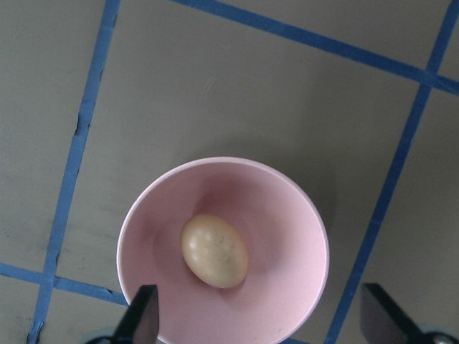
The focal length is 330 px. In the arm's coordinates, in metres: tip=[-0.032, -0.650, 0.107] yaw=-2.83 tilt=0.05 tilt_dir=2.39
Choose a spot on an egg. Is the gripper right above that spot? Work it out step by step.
Egg: at (214, 249)
Where the gripper would land: (244, 229)
Offset right in the image: about -0.023 m
Offset up in the image: about -0.008 m
Image right, in the arm's axes = (cos(yaw), sin(yaw)) = (cos(-2.83), sin(-2.83)) = (-0.952, -0.307)
Image up, in the arm's axes = (-sin(yaw), cos(yaw)) = (0.307, -0.952)
Move = offset right * image right + offset up * image up = -0.023 * (-0.952, -0.307) + (-0.008) * (0.307, -0.952) = (0.019, 0.015) m
New position = tip + move = (-0.032, -0.650) + (0.019, 0.015) = (-0.013, -0.635) m
Length of the move = sqrt(0.019^2 + 0.015^2) = 0.024 m
Lined up (within 0.02 m)? 0.024 >= 0.02, so no
